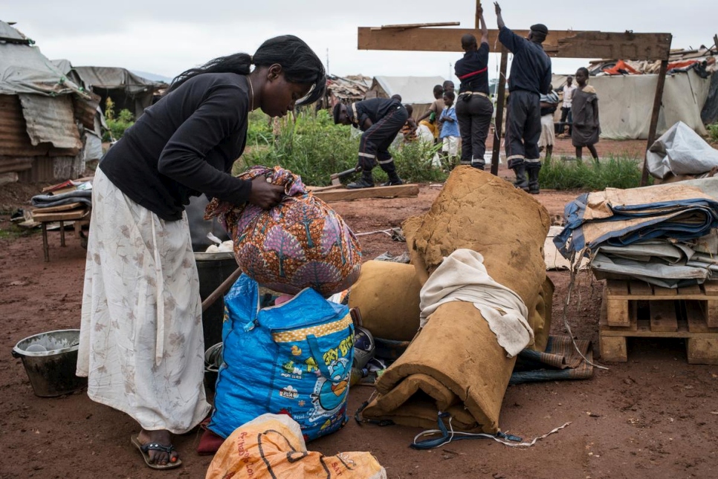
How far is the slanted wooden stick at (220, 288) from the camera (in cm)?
323.4
